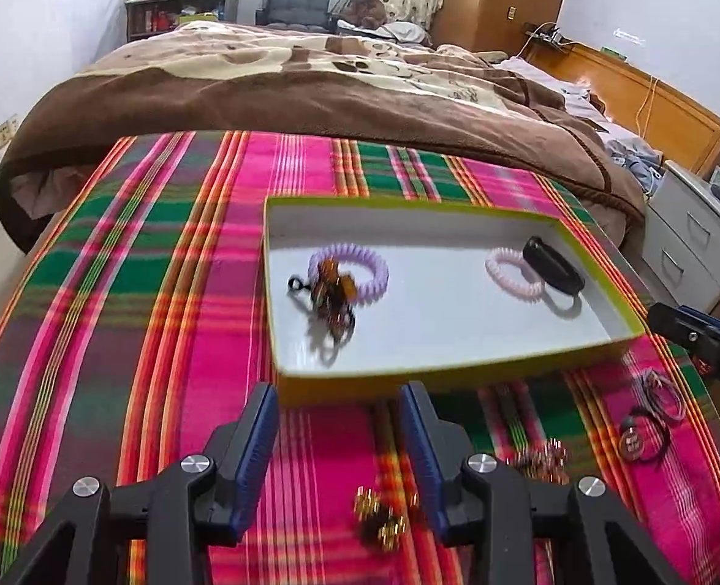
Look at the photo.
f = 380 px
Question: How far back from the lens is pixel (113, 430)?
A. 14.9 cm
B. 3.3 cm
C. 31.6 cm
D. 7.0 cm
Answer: A

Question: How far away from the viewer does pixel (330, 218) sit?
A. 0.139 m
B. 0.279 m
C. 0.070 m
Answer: B

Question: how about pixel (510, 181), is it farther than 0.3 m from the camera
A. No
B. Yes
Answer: B

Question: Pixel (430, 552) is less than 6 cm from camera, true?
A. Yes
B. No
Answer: B

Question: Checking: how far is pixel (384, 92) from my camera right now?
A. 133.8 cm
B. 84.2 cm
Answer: B

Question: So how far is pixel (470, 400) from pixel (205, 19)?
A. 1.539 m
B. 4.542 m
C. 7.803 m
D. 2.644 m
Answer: D

